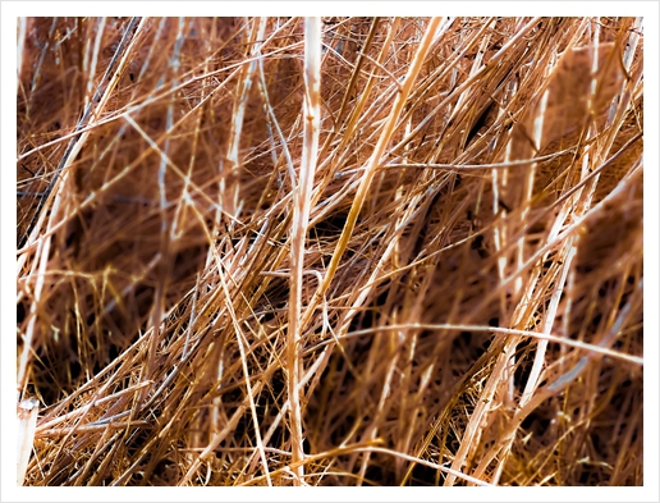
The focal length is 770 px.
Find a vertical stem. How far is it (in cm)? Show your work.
Position in the image: (302, 229)
Edge pixels: (294, 483), (314, 18)
Apparent size = sqrt((314 - 294)^2 + (483 - 18)^2) = 465 px
True size: about 33.0 cm
Distance from the camera = focal length * true size / apparent size = 770 * 33.0 / 465 = 54.6 cm
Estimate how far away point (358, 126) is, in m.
0.560
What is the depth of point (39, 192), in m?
0.560
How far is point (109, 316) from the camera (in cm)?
56.6
